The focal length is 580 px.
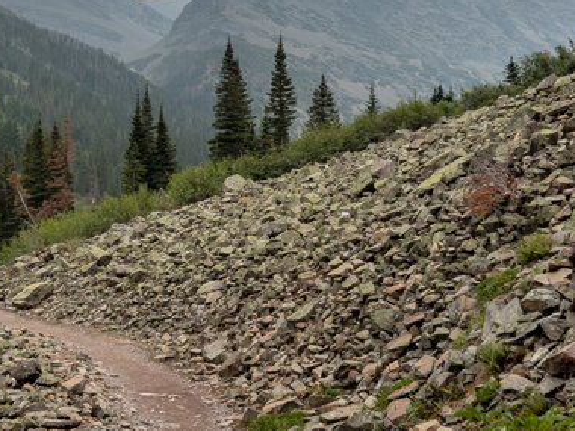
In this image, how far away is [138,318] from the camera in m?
17.7

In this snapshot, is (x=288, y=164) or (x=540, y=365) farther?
(x=288, y=164)

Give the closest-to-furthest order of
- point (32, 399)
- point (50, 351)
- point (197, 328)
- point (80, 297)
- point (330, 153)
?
point (32, 399), point (50, 351), point (197, 328), point (80, 297), point (330, 153)

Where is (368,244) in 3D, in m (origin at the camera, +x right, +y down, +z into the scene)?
(1.85, 0.64, 14.58)

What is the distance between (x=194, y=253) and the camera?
19920 millimetres

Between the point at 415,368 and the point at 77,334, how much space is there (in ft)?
35.9

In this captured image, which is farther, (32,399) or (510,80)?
(510,80)

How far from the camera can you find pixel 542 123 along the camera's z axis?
15.5m

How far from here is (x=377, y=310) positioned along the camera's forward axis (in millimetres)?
11725

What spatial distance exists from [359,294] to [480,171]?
4.33m

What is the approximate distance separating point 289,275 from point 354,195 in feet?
13.8

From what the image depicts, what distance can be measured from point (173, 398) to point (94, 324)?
7.19 metres

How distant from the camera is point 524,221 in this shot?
1174 cm

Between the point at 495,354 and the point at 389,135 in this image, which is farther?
the point at 389,135

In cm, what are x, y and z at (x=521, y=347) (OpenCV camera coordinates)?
(295, 166, 834)

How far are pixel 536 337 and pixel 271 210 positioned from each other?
42.0 ft

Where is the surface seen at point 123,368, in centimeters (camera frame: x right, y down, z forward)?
(-392, 358, 1374)

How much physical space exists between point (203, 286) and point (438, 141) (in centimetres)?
912

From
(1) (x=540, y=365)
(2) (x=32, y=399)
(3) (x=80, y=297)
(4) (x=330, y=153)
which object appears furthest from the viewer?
(4) (x=330, y=153)

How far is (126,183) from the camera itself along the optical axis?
5690cm

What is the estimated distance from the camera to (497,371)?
8307 millimetres

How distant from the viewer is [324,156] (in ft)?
91.4

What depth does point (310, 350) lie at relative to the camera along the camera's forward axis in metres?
12.4
